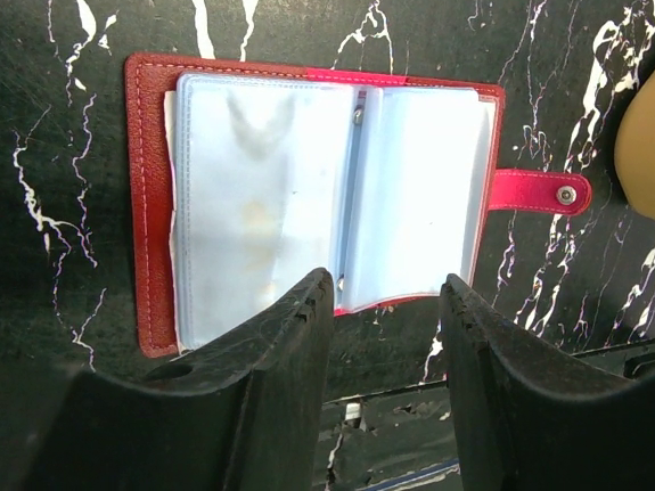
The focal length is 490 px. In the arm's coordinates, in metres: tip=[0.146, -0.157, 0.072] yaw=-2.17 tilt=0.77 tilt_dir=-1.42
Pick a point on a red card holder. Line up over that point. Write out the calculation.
Red card holder: pixel (523, 189)
Where the gripper would land: (309, 228)
Offset right in the picture ≈ 0.118 m
Offset up in the picture ≈ -0.006 m (measured parallel to the ground, though from here the point appears above the landing spot)
Picture right, in the arm's axes = (cos(yaw), sin(yaw)) = (cos(-2.17), sin(-2.17)) = (-0.564, -0.826)
Picture up, in the arm's axes = (-sin(yaw), cos(yaw)) = (0.826, -0.564)
Move = offset right × picture right + offset up × picture up = 0.118 × (-0.564, -0.826) + (-0.006) × (0.826, -0.564) = (-0.072, -0.094) m
Goal = tip + move = (0.146, -0.157) + (-0.072, -0.094) = (0.074, -0.251) m
Length of the move = √((-0.072)² + (-0.094)²) = 0.118 m
Lined up to begin with (within 0.02 m)? 0.118 ≥ 0.02, so no
